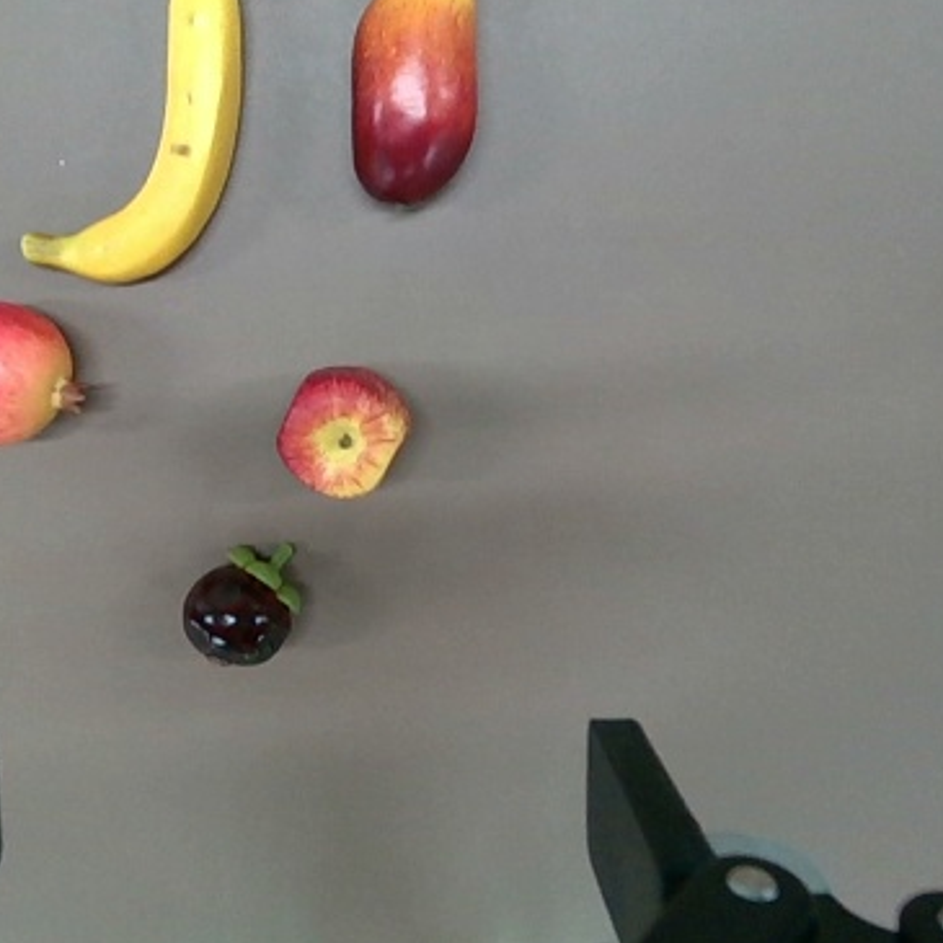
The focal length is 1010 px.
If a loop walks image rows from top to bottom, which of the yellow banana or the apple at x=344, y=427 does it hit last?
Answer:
the apple
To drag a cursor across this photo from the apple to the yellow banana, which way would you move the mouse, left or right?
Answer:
left
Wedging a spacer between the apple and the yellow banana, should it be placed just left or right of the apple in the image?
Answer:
left
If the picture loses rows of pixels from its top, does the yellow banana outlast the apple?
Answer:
no
